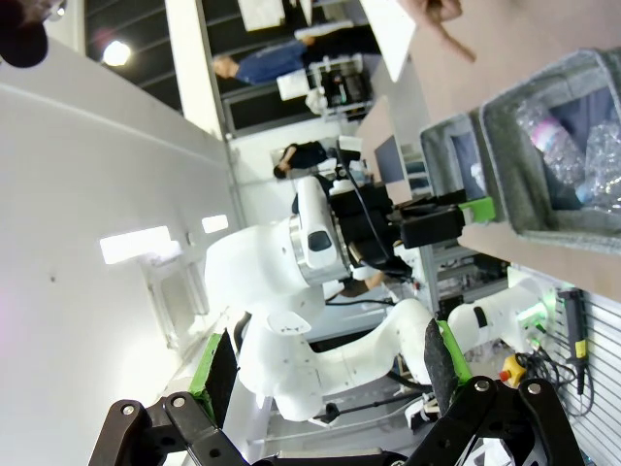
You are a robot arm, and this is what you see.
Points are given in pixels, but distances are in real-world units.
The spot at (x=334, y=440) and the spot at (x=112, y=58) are 6.31 meters apart.
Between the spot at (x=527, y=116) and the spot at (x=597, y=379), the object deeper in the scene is the spot at (x=597, y=379).
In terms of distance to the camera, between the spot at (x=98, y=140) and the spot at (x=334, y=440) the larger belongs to the spot at (x=334, y=440).
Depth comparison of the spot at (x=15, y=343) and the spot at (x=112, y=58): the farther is the spot at (x=112, y=58).
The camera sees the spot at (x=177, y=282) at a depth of 3.00 meters.
